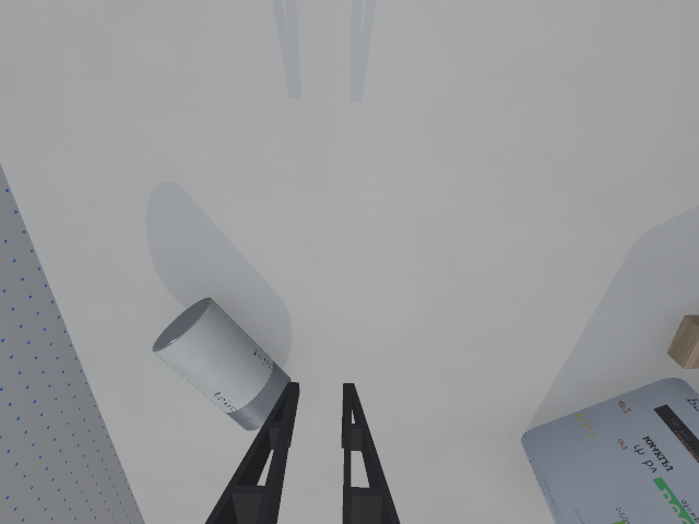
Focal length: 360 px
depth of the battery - 161 mm
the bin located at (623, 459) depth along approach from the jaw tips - 20 mm
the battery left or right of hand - Left
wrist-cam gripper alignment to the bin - 147 mm right / 67 mm down
